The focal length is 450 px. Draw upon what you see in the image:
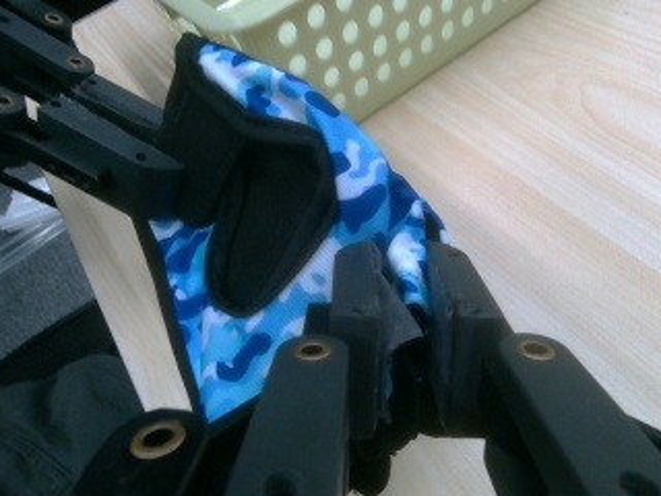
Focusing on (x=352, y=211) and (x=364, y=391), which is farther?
(x=352, y=211)

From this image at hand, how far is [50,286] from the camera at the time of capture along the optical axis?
114.5cm

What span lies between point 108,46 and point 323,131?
34.9 cm

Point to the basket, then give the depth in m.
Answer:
(383, 40), 0.217 m

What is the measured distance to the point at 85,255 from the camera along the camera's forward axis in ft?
0.803

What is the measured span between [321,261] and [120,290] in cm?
16.6

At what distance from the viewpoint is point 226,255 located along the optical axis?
0.380ft

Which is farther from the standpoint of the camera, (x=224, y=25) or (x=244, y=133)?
(x=224, y=25)

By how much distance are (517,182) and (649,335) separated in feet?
0.273

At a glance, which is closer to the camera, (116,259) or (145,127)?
(145,127)

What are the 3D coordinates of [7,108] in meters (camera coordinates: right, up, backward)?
(-0.085, 0.037, -0.123)

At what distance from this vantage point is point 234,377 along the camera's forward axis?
0.099 metres

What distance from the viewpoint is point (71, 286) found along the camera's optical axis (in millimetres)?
1129

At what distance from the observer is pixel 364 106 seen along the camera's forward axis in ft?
0.783

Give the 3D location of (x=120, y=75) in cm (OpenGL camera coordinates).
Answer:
(-15.3, 12.6, -33.6)

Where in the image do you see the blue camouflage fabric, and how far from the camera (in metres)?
[352,195], 0.091 metres

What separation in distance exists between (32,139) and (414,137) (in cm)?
16.6

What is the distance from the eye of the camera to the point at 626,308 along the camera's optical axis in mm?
160

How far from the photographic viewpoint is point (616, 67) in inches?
8.83
